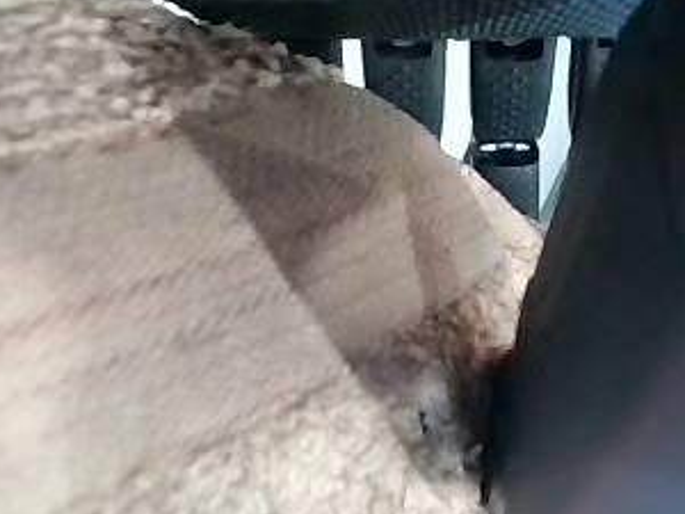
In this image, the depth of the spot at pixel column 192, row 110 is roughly 0.084 m.
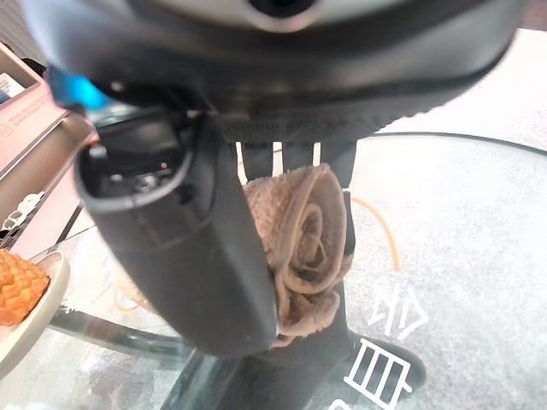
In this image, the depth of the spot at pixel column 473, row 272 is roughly 0.169 m.
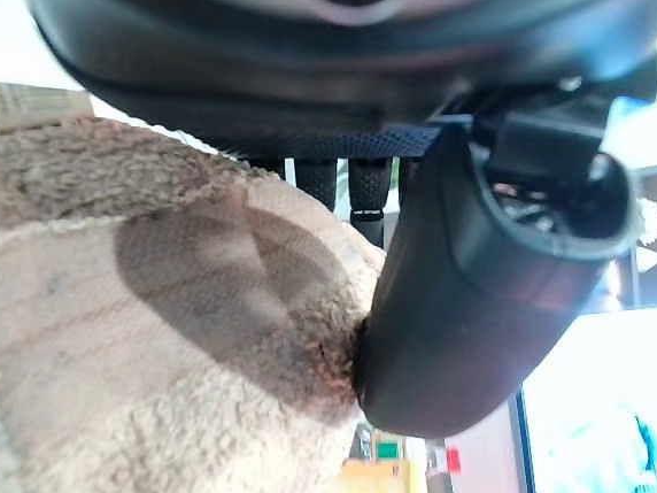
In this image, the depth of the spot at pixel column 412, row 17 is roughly 0.044 m.
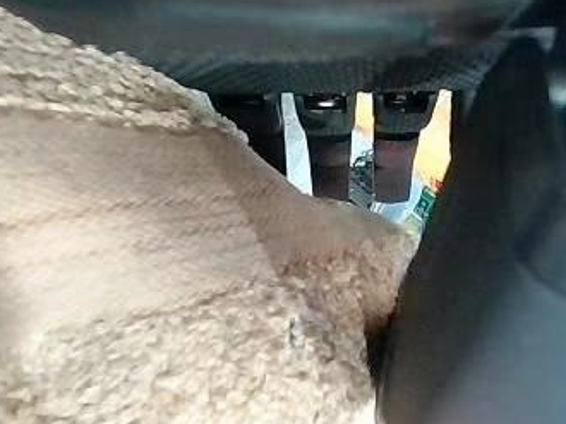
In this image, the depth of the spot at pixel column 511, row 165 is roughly 0.048 m.
